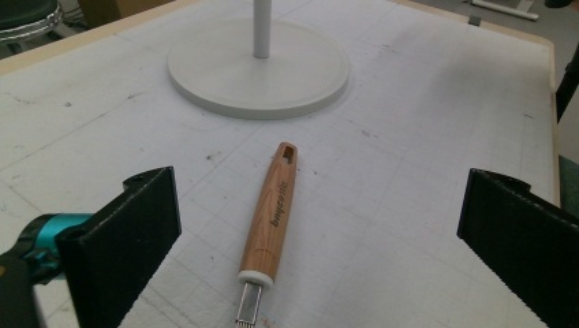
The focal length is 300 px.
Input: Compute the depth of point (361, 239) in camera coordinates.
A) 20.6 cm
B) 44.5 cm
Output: A
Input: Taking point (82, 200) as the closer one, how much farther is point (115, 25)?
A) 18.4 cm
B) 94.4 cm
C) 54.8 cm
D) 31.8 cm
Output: A
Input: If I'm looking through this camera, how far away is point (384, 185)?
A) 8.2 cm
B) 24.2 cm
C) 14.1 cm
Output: B
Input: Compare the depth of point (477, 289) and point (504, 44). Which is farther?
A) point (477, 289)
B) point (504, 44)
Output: B
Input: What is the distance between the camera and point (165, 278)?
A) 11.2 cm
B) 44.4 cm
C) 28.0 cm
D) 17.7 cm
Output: D
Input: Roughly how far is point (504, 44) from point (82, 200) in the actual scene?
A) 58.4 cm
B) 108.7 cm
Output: A
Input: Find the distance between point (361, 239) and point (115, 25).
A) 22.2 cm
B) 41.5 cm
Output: B
